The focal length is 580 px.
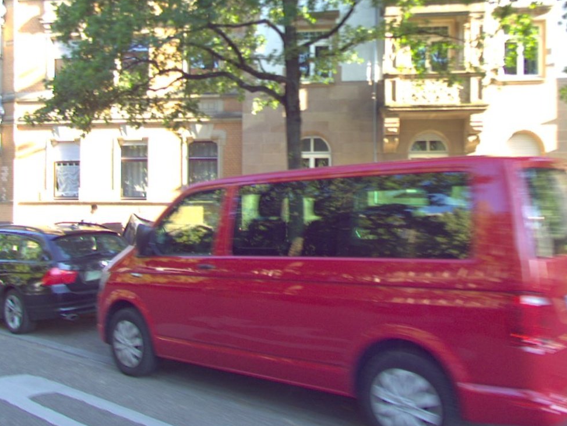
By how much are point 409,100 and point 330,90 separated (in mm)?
2693

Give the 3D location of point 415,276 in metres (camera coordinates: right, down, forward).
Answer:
(0.84, 0.39, 3.75)

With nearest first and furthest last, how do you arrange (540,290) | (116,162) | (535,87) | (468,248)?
(540,290) < (468,248) < (535,87) < (116,162)

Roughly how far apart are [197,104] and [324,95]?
4.84 metres

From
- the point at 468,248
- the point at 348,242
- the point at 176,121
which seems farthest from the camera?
the point at 176,121

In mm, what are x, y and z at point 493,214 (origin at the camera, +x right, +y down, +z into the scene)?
(1254, 9, 3525)

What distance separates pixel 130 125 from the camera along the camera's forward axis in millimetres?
16477

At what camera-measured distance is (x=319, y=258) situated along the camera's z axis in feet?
13.8

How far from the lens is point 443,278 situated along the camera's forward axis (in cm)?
364

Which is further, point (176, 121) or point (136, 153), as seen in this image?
point (136, 153)

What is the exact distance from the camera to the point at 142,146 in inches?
813

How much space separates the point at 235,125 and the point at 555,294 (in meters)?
17.4

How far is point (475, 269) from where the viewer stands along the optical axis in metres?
3.54

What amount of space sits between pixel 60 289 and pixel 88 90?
664cm

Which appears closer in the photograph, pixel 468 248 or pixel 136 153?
pixel 468 248

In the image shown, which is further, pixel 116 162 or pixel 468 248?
pixel 116 162

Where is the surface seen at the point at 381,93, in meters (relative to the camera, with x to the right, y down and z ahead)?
(3.27, -3.86, 19.39)

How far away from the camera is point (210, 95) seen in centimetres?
1673

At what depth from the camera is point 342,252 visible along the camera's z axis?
13.2ft

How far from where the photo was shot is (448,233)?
3.70m

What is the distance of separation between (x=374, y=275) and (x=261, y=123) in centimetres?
1630

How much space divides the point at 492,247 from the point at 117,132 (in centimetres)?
1871

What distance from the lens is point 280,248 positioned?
4558mm
